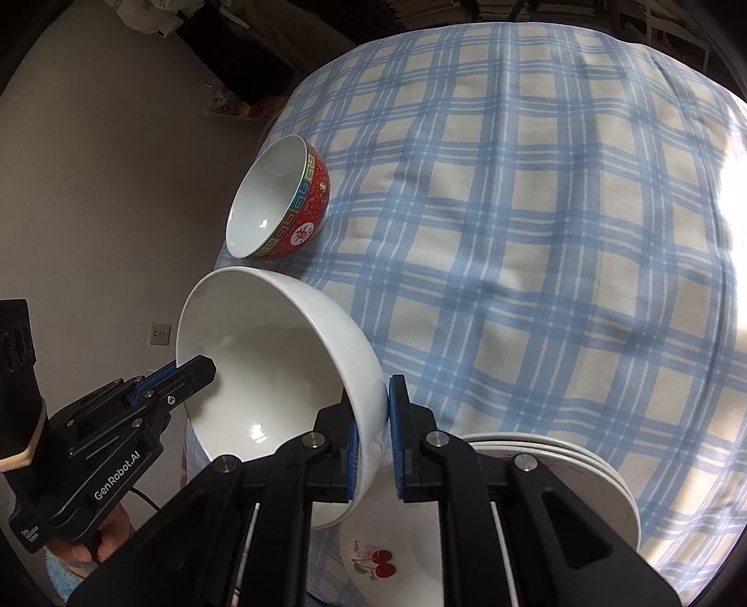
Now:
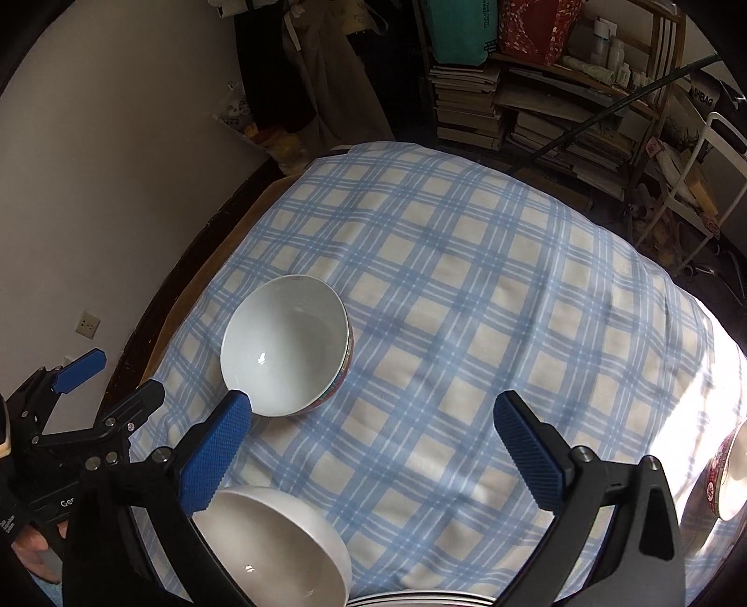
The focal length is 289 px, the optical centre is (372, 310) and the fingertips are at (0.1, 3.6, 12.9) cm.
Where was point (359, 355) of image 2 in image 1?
[345, 187]
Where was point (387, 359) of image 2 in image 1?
[368, 177]
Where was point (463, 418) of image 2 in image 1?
[458, 196]
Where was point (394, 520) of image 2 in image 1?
[416, 343]
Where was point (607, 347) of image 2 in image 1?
[597, 95]
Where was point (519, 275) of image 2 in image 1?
[474, 70]
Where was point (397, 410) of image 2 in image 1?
[385, 210]
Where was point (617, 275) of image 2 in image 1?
[584, 46]
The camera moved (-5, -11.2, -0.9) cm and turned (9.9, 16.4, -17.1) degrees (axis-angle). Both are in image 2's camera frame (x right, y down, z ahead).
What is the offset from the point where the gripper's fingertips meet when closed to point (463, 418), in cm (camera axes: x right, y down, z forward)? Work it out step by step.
Match in image 1: (458, 196)
Lens distortion: too large to triangulate
Depth by eye ≈ 19.7 cm
Right of the camera ≈ 6.8 cm
Down from the camera ≈ 8.1 cm
From the fingertips = (right, down, depth) − fingertips = (6.8, 8.1, 19.7) − (0.1, 3.6, 12.9) = (6.7, 4.5, 6.8) cm
Would the fingertips close on that exact spot? no
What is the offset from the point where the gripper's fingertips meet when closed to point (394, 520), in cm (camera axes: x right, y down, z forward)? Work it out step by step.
Match in image 1: (416, 343)
Lens distortion: too large to triangulate
Depth by eye ≈ 17.6 cm
Right of the camera ≈ 1.7 cm
Down from the camera ≈ 16.0 cm
From the fingertips = (right, down, depth) − fingertips = (1.7, 16.0, 17.6) − (0.1, 3.6, 12.9) = (1.6, 12.4, 4.7) cm
Would the fingertips close on that exact spot? no
